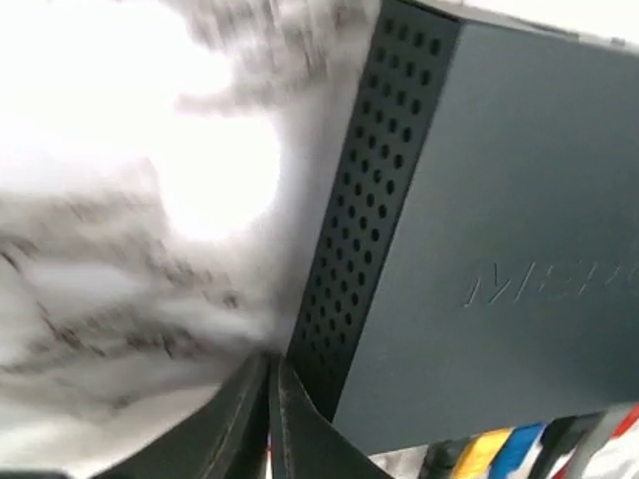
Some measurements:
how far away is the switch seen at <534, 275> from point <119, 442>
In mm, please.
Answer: Just about 105 mm.
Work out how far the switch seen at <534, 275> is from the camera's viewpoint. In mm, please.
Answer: The depth is 135 mm.
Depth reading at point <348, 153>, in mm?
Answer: Roughly 124 mm.
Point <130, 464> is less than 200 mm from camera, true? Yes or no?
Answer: Yes
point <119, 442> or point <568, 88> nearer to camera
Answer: The nearer one is point <568, 88>.
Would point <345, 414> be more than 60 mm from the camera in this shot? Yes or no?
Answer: Yes
